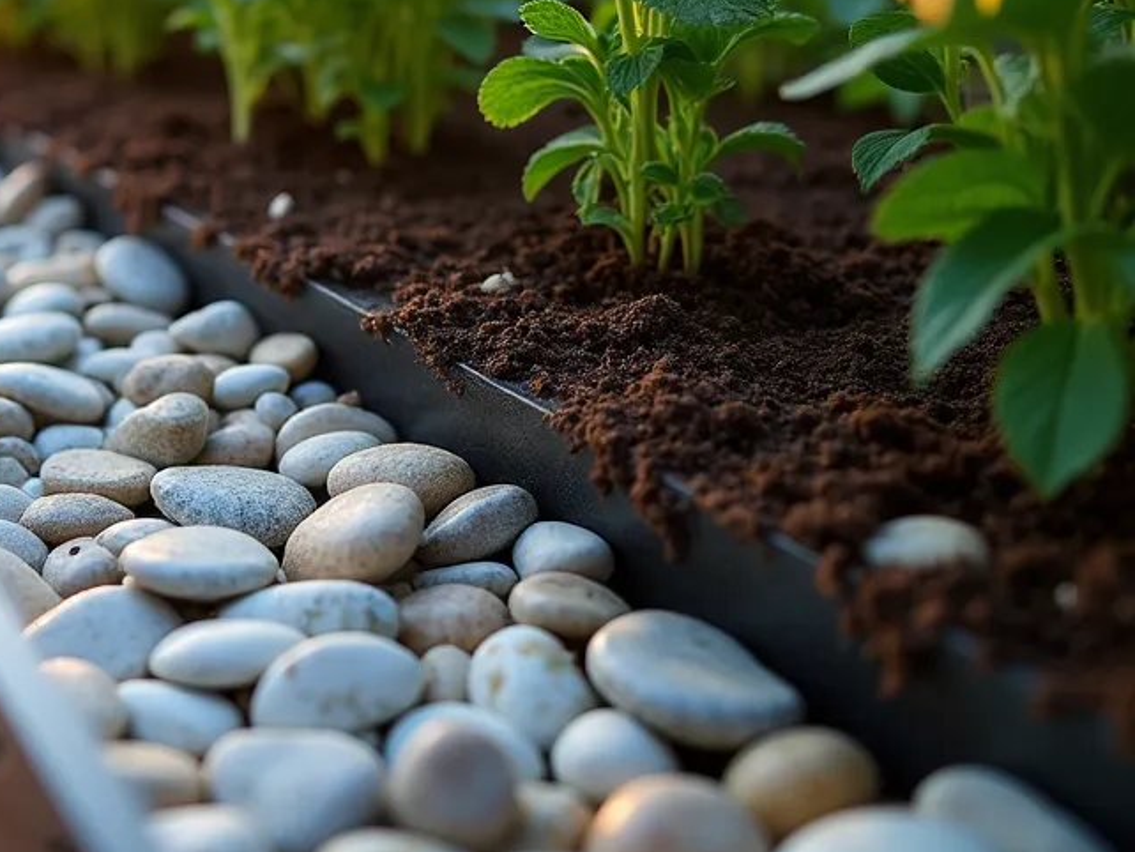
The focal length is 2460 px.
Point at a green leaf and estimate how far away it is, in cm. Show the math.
Position in the image: (976, 280)
Endpoints: (911, 357), (1040, 209)
Apparent size = √((1040 - 911)² + (357 - 209)²) = 196 px
Actual size ≈ 5.2 cm
Distance = focal length × actual size / apparent size = 2460 × 5.2 / 196 = 65.3 cm
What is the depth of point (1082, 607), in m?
0.634
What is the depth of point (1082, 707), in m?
0.614
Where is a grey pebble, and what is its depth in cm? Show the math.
Position in the image: (234, 501)
Endpoints: (152, 486), (310, 513)
Apparent size = √((310 - 152)² + (513 - 486)²) = 160 px
Actual size ≈ 5.4 cm
Distance = focal length × actual size / apparent size = 2460 × 5.4 / 160 = 83.0 cm
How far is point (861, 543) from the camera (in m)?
0.679
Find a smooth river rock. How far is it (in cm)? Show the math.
Position in the image: (688, 681)
Endpoints: (589, 644), (798, 722)
Apparent size = √((798 - 589)² + (722 - 644)²) = 223 px
Actual size ≈ 6.2 cm
Distance = focal length × actual size / apparent size = 2460 × 6.2 / 223 = 68.4 cm
